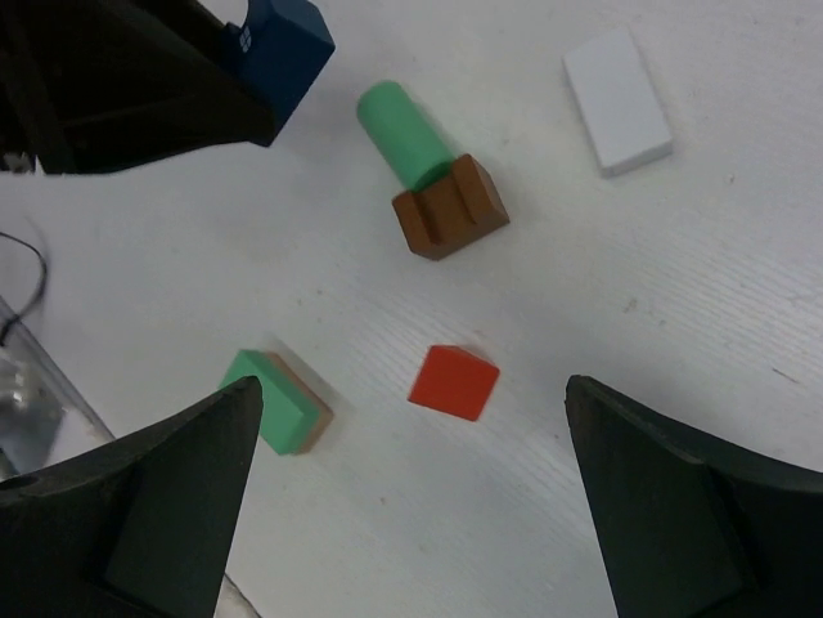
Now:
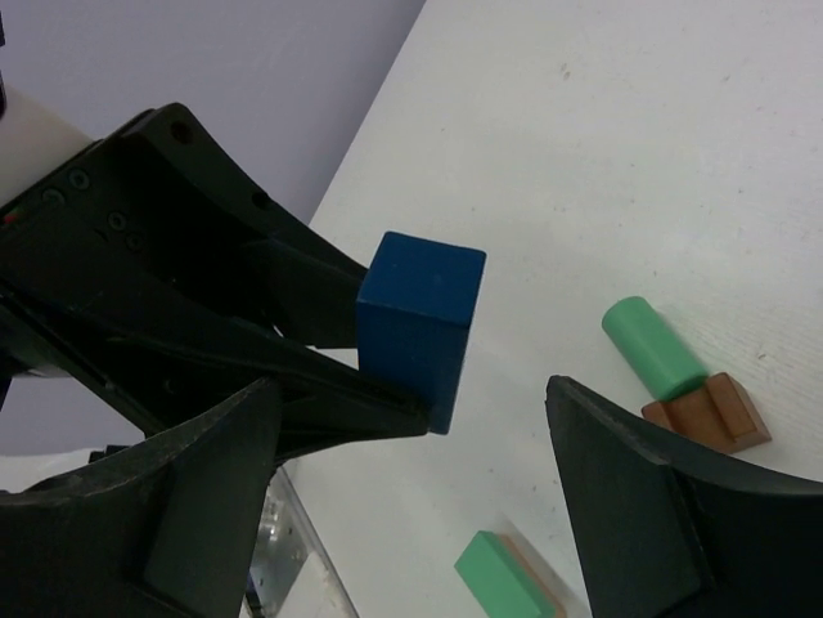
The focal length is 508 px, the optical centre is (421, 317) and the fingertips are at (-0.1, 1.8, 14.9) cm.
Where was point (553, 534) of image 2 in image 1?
[319, 345]
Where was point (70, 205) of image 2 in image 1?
out of view
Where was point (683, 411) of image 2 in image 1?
[431, 200]
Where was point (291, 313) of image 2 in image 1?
out of view
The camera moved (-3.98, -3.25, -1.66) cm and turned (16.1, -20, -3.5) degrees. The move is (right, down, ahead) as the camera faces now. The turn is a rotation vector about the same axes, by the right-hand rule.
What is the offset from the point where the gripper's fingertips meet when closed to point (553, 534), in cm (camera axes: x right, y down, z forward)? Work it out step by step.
In image 1: (319, 345)
Lens distortion: small
Corrected for the turn = (319, 345) rotated by (-16.1, 20, 3.5) degrees = (492, 494)
Disparity in x = 492 - 553 = -61 px
Pixels from centre = 492 - 421 = 71 px
Depth = (focal length * move right - pixels from centre * move ahead) / disparity = (508 * (-3.98) - 71 * (-1.66)) / (-61) = (-2021.84 - (-117.86)) / (-61) = -1903.98 / (-61) = 31.2 cm
Right of the camera ~ 8.1 cm
Down from the camera ~ 13.5 cm
From the fingertips = (right, down, depth) - fingertips = (8.1, 13.5, 31.2) - (-0.1, 1.8, 14.9) = (8.2, 11.7, 16.3) cm
If I closed now, would that point be between the fingertips? no
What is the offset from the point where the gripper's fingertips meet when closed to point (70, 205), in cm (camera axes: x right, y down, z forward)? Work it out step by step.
In image 1: out of view, so can't triangulate
Depth ~ 14.6 cm
Right of the camera ~ -10.3 cm
Down from the camera ~ -3.3 cm
From the fingertips = (right, down, depth) - fingertips = (-10.3, -3.3, 14.6) - (-0.1, 1.8, 14.9) = (-10.2, -5.1, -0.3) cm
If I closed now, would that point be between the fingertips? no
